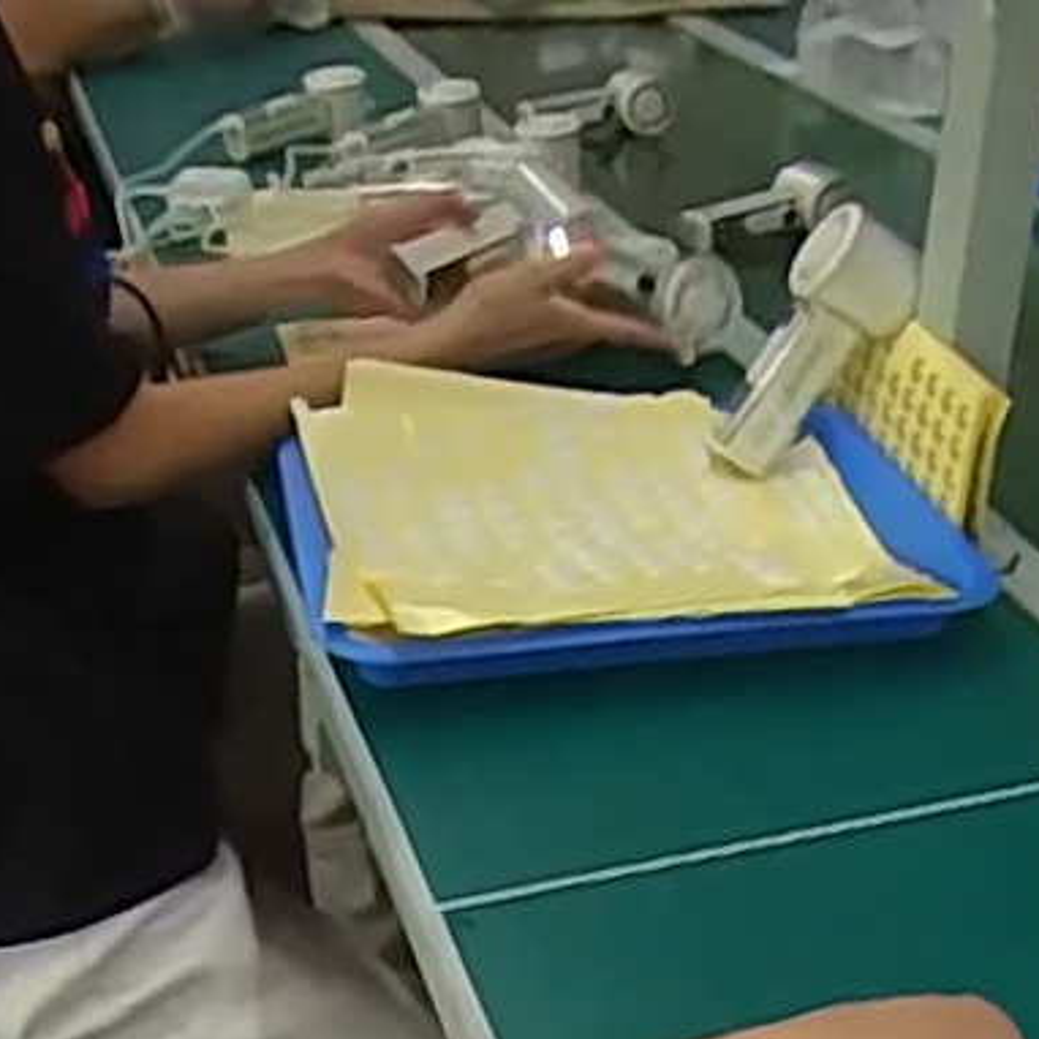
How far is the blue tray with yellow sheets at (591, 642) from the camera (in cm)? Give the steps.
Edges: (296, 579), (963, 534)
Actual span ~ 35.2 cm
Span in pixels = sqrt((963 - 296)**2 + (579 - 534)**2) = 669 px
Focal length ~ 1700 px
Depth = focal length * actual span / span in pixels = 1700 * 35.2 / 669 = 89.4 cm
